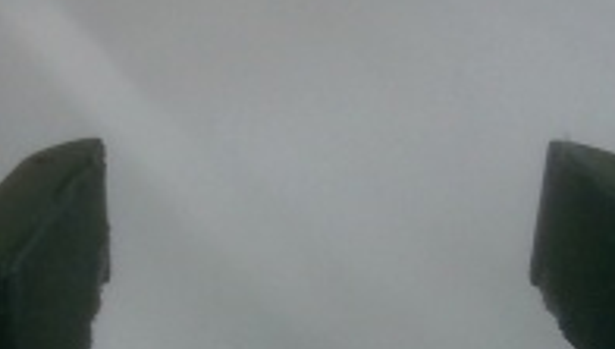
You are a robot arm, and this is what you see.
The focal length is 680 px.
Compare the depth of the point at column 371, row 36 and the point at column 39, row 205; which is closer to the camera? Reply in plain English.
It's the point at column 39, row 205.

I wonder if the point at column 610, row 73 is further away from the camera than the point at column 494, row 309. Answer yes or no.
Yes.

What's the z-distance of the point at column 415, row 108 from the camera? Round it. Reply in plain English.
I'd estimate 26 centimeters.

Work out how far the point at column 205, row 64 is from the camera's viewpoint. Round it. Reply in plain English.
Approximately 27 centimeters.

